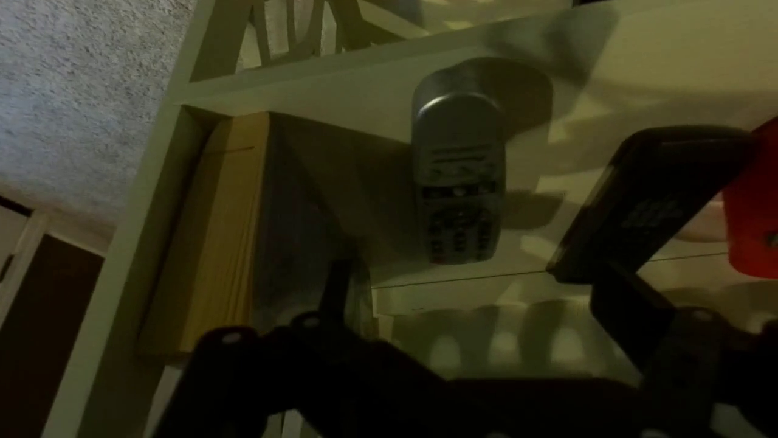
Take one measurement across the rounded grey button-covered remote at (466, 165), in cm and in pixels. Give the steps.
Real size ≈ 4.1 cm
Edges: (413, 165), (505, 165)
Size in pixels = 505 − 413 = 92 px
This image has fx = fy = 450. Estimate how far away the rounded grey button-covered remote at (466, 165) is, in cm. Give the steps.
Depth = focal length × real size / size in pixels = 450 × 4.1 / 92 = 20.1 cm
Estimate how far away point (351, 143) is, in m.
0.219
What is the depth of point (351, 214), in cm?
27.8
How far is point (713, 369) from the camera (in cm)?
8.9
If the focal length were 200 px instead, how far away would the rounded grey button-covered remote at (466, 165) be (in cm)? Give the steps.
Depth = focal length × real size / size in pixels = 200 × 4.1 / 92 = 8.9 cm
